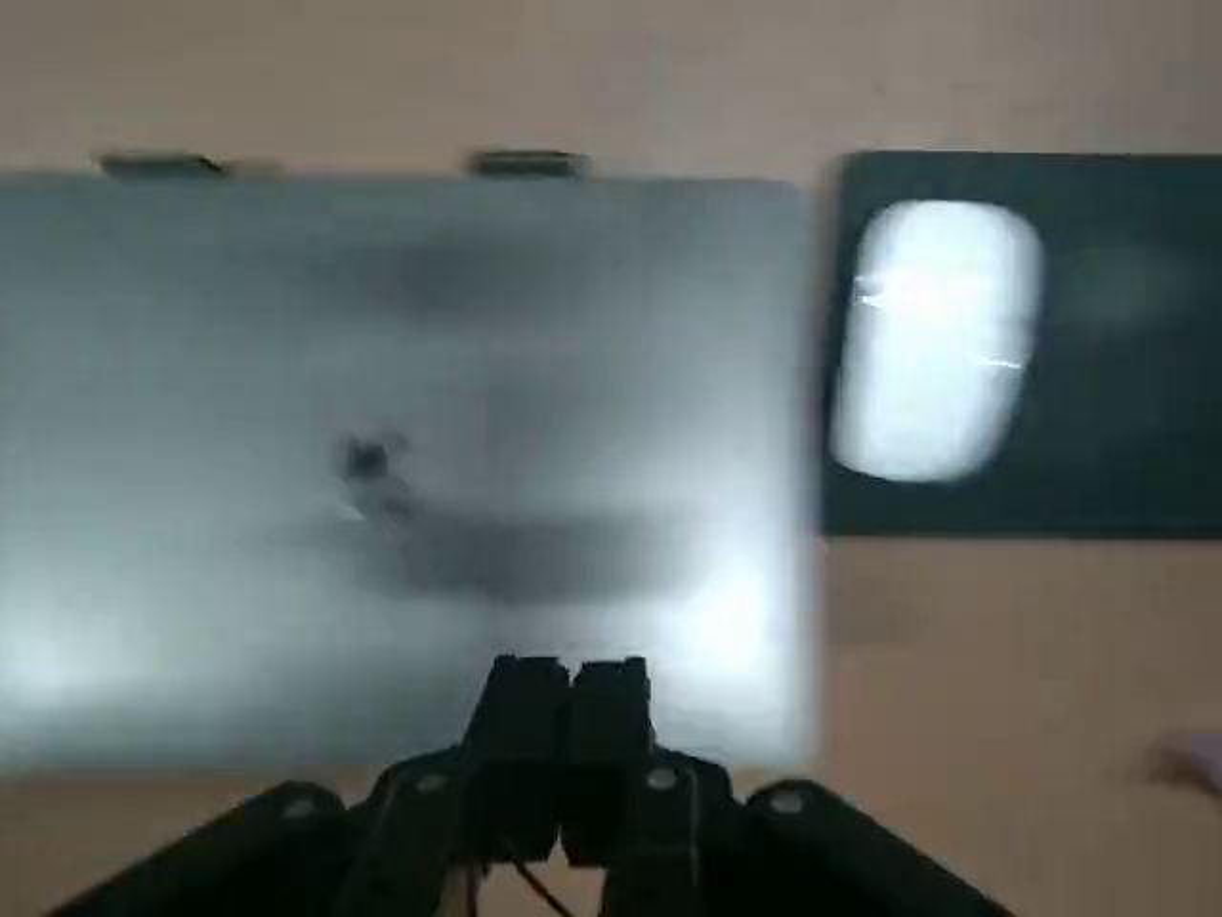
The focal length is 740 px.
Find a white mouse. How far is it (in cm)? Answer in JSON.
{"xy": [936, 342], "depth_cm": 29.5}
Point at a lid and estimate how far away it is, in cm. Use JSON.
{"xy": [384, 461], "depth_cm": 26.3}
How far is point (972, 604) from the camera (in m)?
0.341
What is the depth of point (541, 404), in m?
0.262
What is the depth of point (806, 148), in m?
0.280
